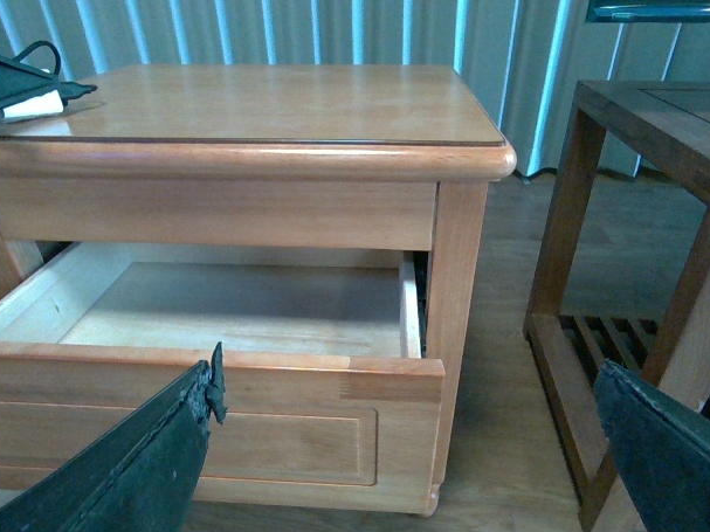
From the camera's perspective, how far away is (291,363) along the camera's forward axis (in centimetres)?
27.6

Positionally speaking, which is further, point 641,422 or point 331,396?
point 331,396

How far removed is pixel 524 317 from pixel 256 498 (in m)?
0.738

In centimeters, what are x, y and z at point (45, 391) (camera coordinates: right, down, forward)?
(-20.0, 8.1, 29.8)

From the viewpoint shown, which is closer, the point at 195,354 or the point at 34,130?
the point at 195,354

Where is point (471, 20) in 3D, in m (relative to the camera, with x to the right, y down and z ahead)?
(0.363, -0.764, 1.437)

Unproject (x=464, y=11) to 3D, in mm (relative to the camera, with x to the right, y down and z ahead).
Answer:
(339, -786, 1424)

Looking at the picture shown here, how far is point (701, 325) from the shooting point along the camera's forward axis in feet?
1.264

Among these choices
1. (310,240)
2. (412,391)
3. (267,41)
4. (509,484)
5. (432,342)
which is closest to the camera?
(412,391)

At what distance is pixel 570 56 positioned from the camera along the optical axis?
1428mm

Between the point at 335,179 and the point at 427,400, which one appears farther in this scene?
the point at 335,179

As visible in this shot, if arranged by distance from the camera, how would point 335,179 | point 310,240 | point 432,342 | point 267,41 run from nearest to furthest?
point 335,179 < point 310,240 < point 432,342 < point 267,41

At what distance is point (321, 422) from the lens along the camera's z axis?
294mm

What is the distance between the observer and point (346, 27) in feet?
4.891

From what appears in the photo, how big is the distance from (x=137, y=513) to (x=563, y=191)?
766mm

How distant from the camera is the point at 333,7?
4.806ft

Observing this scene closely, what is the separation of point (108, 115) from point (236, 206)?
15.5 cm

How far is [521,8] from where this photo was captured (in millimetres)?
1406

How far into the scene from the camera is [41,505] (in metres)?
0.061

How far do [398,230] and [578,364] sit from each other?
21.32 inches

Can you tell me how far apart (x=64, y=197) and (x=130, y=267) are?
0.683ft

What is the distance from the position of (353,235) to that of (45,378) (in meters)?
0.232

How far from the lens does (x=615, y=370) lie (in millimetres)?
93
